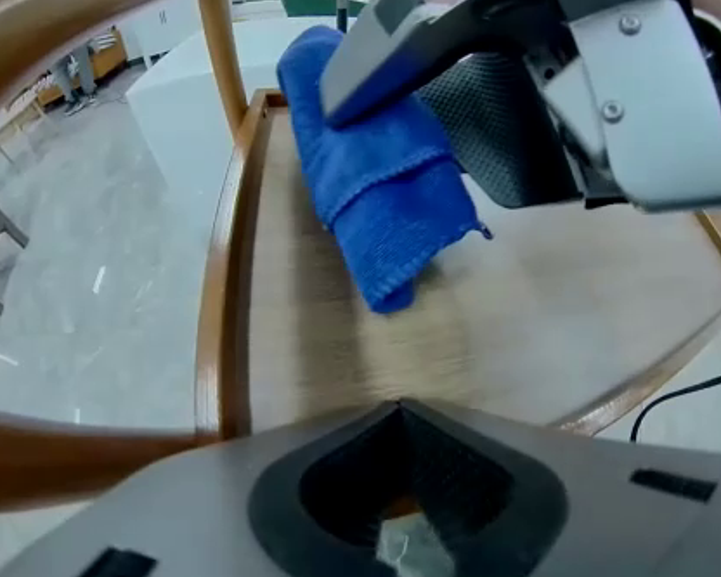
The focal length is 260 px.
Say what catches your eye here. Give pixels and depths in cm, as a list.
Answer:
- blue cloth (373, 182): 11.3 cm

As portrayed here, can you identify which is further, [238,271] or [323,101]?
[238,271]

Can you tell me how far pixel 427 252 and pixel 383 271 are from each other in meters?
0.02

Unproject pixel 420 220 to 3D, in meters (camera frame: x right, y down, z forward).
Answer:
(0.026, -0.030, 0.111)

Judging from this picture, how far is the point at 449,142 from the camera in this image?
11.1 centimetres

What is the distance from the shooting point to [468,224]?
10.9cm

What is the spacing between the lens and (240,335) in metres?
0.13

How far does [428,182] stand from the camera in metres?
0.11

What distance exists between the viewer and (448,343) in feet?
0.43

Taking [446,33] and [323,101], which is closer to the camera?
[446,33]

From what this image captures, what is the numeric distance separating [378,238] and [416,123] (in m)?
0.06

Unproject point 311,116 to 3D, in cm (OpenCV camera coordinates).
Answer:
(-2.9, -9.1, 12.4)

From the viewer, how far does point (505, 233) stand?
0.537 feet

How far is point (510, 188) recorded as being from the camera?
0.361ft

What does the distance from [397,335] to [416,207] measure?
6.5 centimetres

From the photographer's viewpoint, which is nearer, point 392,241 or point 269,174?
point 392,241

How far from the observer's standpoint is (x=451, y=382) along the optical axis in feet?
0.41

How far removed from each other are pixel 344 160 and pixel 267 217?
6.5 cm
